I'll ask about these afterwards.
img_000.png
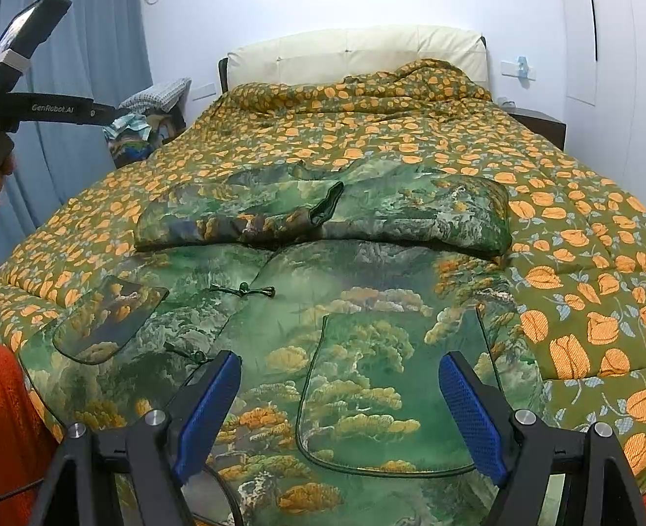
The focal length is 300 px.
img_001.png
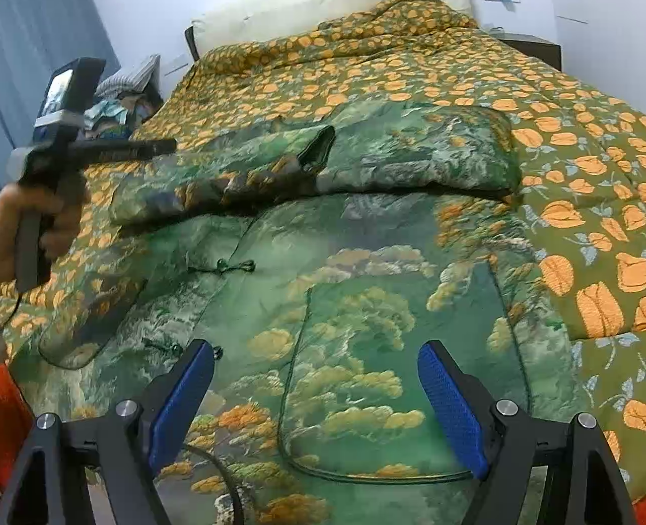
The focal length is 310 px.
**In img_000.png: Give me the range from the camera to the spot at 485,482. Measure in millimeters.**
roughly 118 mm

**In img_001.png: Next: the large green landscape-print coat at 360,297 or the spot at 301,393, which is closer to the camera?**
the spot at 301,393

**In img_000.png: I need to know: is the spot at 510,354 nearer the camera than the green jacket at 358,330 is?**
yes

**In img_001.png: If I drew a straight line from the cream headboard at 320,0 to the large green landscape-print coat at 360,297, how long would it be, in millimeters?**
roughly 1789 mm

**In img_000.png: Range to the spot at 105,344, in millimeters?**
roughly 259 mm

